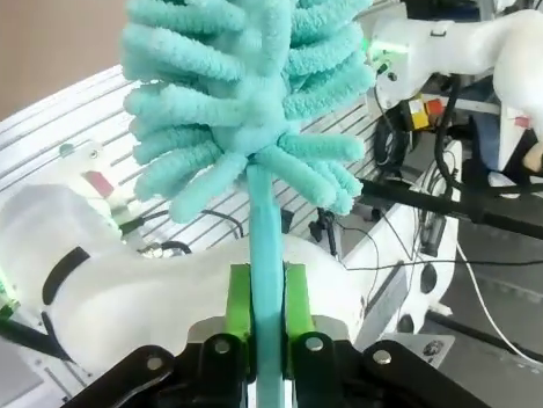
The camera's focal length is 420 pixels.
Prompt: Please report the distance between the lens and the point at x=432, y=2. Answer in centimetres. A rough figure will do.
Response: 198

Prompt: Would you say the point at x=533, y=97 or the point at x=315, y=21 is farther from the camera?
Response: point at x=533, y=97

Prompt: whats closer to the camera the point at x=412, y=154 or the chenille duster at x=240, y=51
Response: chenille duster at x=240, y=51

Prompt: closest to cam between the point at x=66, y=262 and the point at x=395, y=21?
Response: point at x=66, y=262

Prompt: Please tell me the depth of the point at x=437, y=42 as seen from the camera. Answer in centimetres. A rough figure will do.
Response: 78

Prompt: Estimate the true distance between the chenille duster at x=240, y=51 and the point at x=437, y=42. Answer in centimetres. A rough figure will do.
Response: 81

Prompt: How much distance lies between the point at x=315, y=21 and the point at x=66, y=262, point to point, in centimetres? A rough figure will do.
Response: 30

